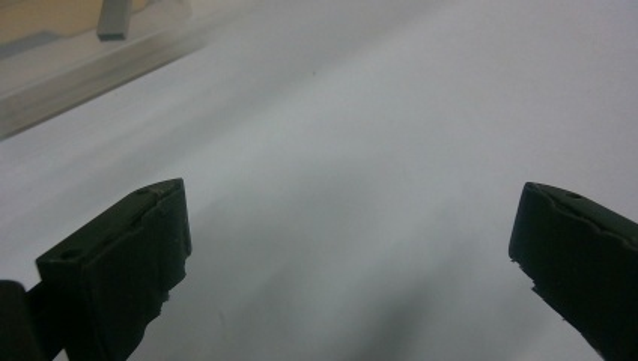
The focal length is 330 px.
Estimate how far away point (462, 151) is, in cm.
16.1
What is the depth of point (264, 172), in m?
0.152
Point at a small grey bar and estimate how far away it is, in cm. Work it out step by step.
Position in the image: (112, 24)
Endpoints: (100, 18), (128, 22)
Size in the image = sqrt((128 - 100)**2 + (22 - 18)**2) = 28 px
Physical size ~ 1.3 cm
Distance = focal length * physical size / size in the image = 330 * 1.3 / 28 = 15.3 cm
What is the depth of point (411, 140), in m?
0.163
